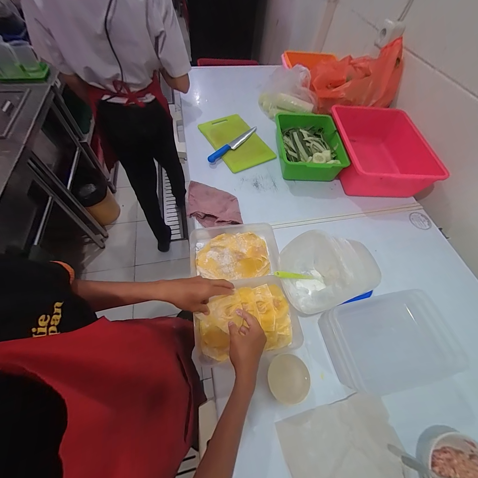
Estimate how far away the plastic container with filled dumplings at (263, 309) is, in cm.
50.3
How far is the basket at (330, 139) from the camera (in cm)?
80.1
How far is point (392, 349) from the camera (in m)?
0.426
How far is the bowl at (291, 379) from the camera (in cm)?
45.6
